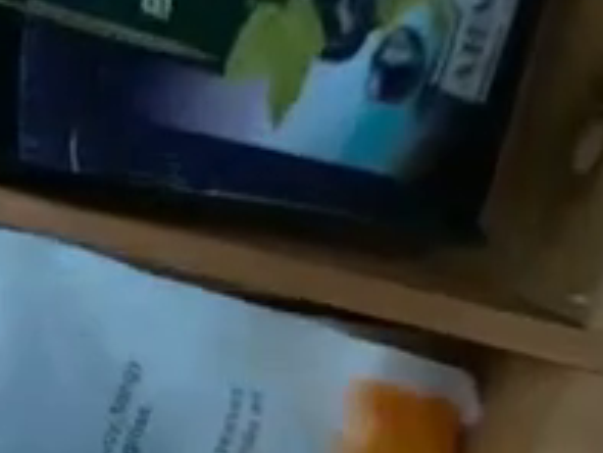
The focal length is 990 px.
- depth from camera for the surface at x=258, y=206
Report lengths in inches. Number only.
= 4.4
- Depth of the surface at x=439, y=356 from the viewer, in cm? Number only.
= 11.1
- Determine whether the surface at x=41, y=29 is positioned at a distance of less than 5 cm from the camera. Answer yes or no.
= no
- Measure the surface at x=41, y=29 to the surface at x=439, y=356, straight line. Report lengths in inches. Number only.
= 2.2
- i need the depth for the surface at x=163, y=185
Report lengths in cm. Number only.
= 10.0
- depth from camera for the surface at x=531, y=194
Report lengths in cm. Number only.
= 12.2
